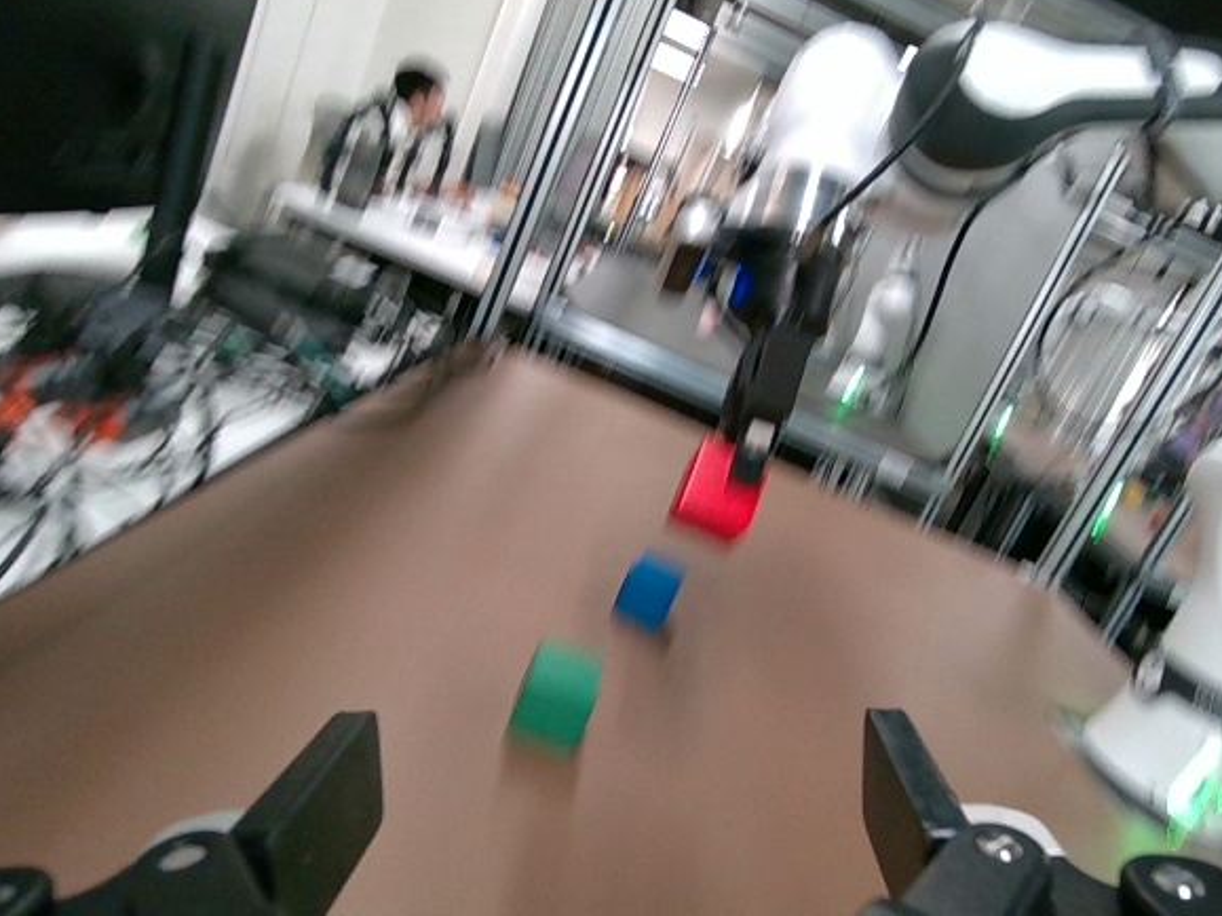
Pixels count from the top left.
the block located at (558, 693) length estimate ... 7.8 cm
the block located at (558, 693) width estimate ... 5.3 cm
